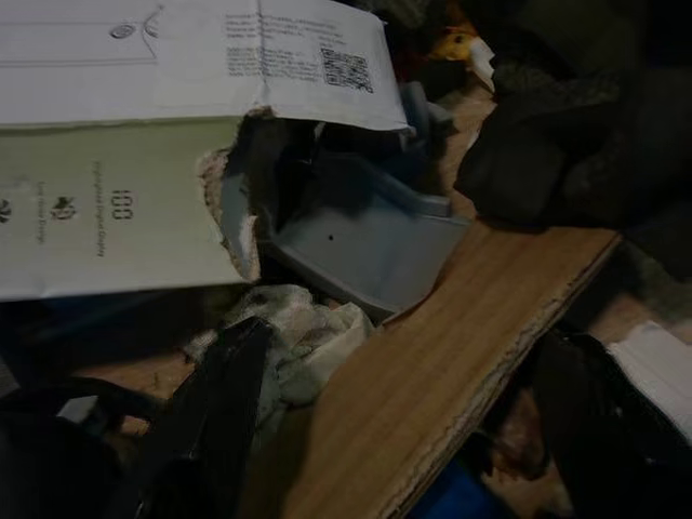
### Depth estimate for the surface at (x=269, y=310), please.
Roughly 0.125 metres

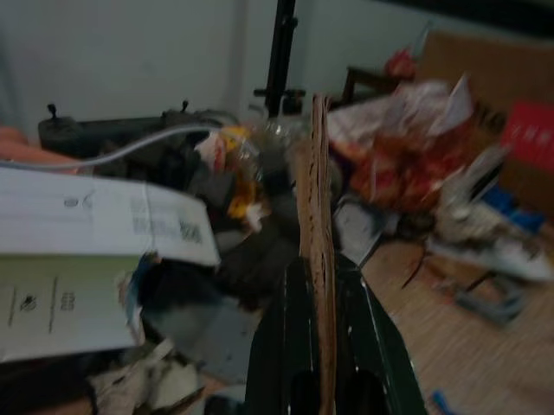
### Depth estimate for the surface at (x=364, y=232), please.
Roughly 0.314 metres

